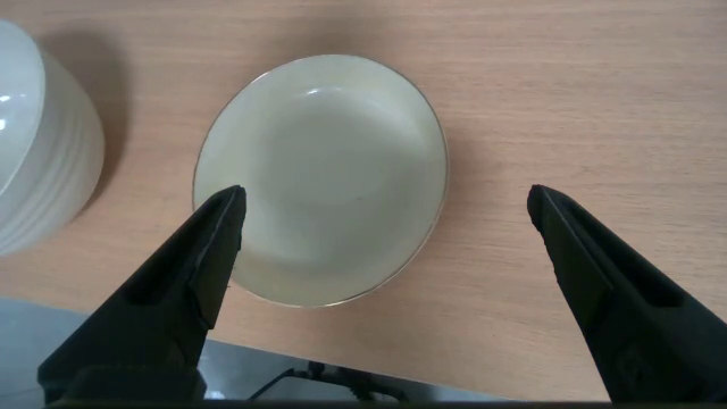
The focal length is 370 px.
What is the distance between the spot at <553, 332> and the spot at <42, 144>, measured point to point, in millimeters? 295 mm
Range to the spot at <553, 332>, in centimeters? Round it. 19 cm
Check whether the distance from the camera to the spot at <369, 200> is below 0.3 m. Yes
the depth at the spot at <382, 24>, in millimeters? 269 mm
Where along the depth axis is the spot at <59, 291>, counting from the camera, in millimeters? 246 mm
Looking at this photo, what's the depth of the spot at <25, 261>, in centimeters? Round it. 26 cm
